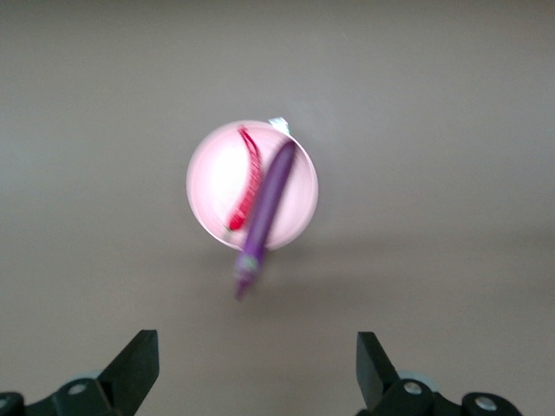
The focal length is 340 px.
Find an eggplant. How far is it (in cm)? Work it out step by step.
Location: (266, 204)
Endpoints: (238, 299), (285, 142)
Size in pixels = √((285 - 238)² + (299 - 142)²) = 164 px
Actual size ≈ 26.4 cm
Distance from the camera = focal length · actual size / size in pixels = 340 · 26.4 / 164 = 54.7 cm
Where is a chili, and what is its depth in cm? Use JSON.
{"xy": [255, 169], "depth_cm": 53.4}
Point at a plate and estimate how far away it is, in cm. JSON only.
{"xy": [206, 186], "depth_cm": 53.5}
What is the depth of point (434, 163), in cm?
53.1
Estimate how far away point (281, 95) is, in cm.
52.6
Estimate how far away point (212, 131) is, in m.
0.534
